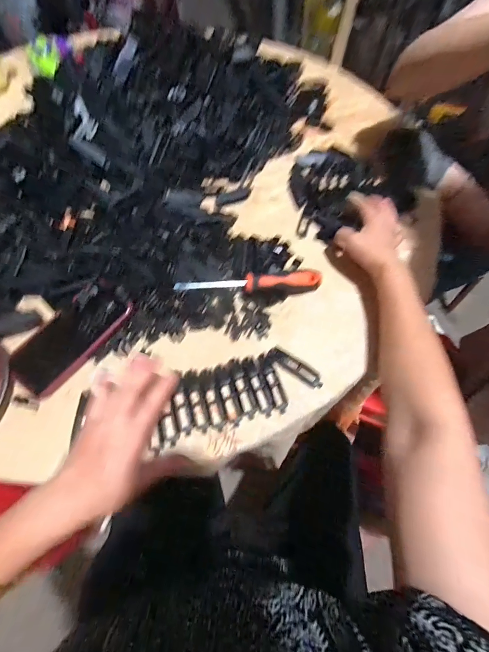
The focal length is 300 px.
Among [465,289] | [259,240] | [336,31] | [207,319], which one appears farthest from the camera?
[336,31]

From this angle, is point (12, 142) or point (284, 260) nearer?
point (284, 260)

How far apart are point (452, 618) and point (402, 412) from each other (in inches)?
6.28

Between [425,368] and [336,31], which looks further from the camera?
[336,31]

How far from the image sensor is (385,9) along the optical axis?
5.318 ft

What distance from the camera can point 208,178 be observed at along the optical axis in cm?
55.0

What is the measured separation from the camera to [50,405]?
0.37 m

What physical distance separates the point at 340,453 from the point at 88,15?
2.67 metres

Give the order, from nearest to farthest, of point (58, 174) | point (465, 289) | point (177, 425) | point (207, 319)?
point (177, 425) → point (207, 319) → point (58, 174) → point (465, 289)

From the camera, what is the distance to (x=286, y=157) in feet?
1.92

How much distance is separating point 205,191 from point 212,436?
1.398 feet

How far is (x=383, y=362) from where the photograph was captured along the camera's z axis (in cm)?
36.3

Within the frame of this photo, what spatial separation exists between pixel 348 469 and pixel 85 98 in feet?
2.61

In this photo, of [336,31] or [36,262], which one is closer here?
[36,262]

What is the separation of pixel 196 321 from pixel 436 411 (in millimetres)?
297

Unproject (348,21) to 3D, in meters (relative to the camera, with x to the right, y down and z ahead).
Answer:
(0.536, -1.565, 1.555)

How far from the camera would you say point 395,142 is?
552mm

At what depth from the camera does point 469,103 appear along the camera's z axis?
544 mm

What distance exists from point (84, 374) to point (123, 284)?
130mm

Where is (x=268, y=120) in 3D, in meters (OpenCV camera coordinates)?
(0.046, -0.400, 0.588)

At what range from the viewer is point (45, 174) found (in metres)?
0.53

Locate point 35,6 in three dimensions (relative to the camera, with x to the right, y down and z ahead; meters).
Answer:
(-1.193, -1.820, 1.726)

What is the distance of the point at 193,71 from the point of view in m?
0.55
